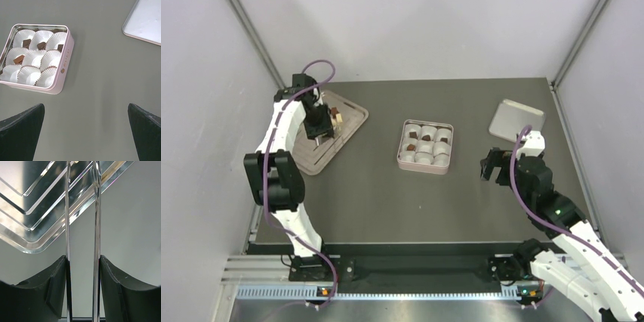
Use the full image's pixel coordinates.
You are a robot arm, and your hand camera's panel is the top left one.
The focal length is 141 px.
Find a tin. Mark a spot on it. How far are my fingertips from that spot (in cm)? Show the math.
Where the fingertips would meet: pixel (85, 106), depth ≈ 14.9 cm
Tin: pixel (64, 53), depth ≈ 36.1 cm
Forward = object depth - fingertip depth = 36.1 - 14.9 = 21.2 cm
Right of the fingertips ≈ -6.1 cm
Down from the fingertips ≈ -10.6 cm
Total distance = √(forward² + right² + down²) = √(21.2² + (-6.1)² + (-10.6)²) = 24.5 cm
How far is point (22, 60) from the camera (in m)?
0.401
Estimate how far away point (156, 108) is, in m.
0.320
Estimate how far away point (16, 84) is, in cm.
35.4
